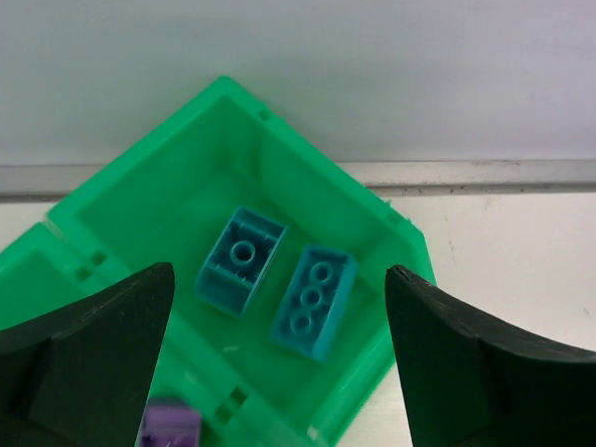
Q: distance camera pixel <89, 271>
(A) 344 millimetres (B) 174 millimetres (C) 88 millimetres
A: B
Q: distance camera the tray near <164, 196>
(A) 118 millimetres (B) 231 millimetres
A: B
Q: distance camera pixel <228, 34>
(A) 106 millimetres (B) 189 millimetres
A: B
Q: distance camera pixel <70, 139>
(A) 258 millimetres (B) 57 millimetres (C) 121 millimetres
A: A
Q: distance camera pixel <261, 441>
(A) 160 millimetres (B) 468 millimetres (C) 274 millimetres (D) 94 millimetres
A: A
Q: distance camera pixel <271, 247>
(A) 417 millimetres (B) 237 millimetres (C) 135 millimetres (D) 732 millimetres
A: B
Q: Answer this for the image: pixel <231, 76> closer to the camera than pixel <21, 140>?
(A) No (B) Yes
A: B
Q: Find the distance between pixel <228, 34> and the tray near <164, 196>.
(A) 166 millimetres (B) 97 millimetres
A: B
